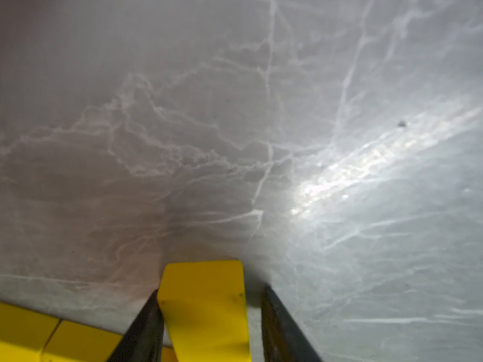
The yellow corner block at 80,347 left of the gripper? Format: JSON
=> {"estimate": true}
